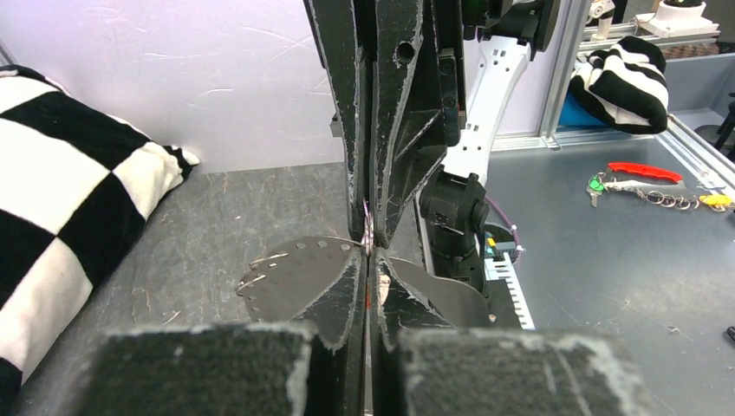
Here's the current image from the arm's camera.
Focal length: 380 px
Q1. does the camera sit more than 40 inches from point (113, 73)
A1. no

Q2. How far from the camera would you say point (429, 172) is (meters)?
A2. Approximately 0.192 meters.

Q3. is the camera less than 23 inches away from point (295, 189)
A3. no

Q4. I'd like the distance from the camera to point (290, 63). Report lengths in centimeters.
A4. Point (290, 63) sits about 69.4 centimeters away.

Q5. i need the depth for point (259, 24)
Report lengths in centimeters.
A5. Around 64.7 centimeters.

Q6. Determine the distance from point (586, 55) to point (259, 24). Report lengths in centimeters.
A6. It comes to 66.4 centimeters.

